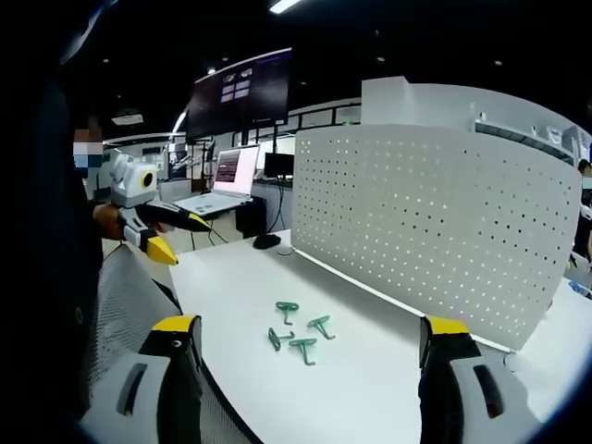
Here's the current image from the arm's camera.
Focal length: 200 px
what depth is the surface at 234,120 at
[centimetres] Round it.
70
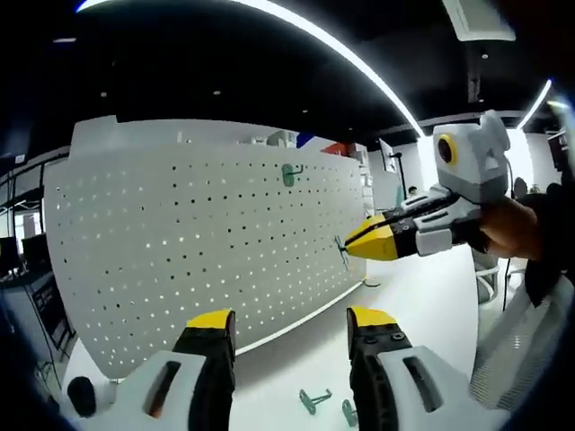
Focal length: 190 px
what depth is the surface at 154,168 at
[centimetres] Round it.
21
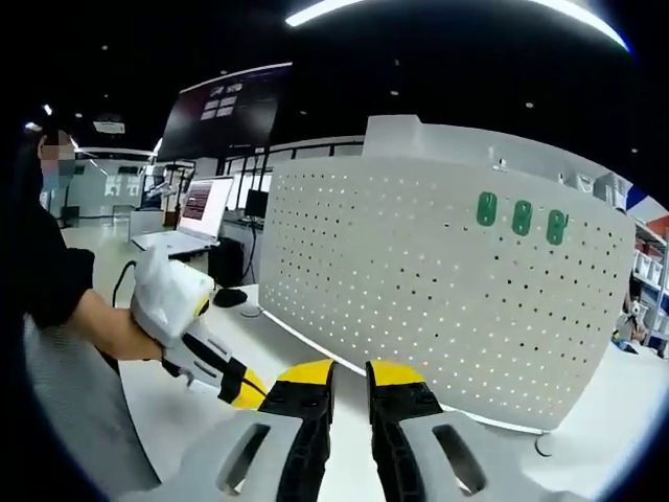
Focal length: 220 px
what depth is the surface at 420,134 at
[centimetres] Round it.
254
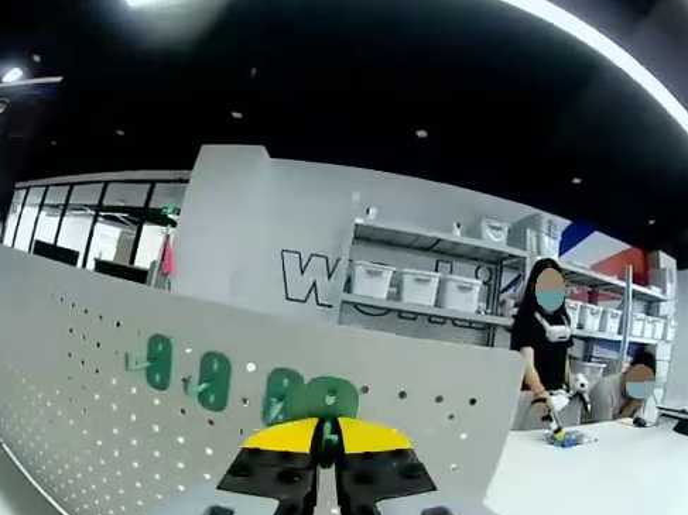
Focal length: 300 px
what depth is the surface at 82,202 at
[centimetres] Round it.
352
